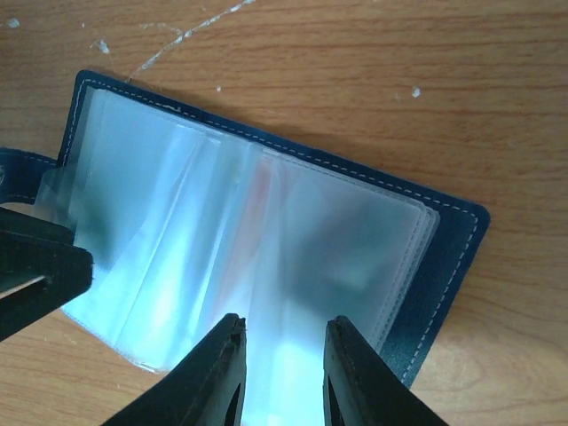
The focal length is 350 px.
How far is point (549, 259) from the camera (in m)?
0.103
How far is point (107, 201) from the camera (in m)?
0.138
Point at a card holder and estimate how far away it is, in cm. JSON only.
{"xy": [208, 216], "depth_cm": 12.6}
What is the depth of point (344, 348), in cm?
7.1
